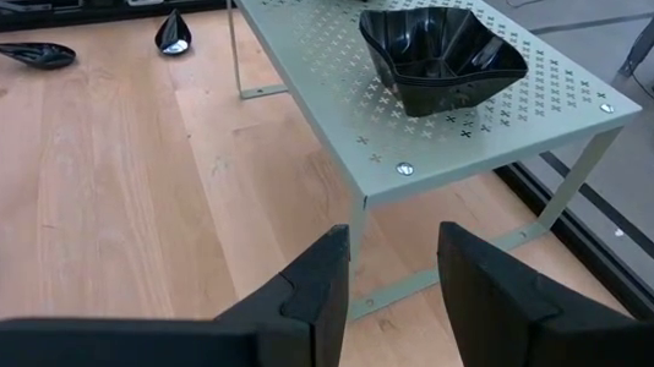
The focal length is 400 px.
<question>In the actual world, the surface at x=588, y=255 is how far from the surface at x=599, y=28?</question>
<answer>Around 309.3 centimetres, point to point.</answer>
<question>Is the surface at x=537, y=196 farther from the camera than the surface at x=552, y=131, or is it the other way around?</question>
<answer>The surface at x=537, y=196, I'd say.</answer>
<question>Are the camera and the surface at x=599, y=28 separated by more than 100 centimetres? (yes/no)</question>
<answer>Yes.</answer>
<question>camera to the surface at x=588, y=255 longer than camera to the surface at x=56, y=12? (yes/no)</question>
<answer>No.</answer>
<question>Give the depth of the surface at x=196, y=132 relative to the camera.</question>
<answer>45.5 centimetres.</answer>
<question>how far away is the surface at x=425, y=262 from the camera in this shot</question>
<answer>35.2 centimetres, roughly.</answer>
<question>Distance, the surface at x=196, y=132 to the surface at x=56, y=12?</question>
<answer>My estimate is 33.6 centimetres.</answer>
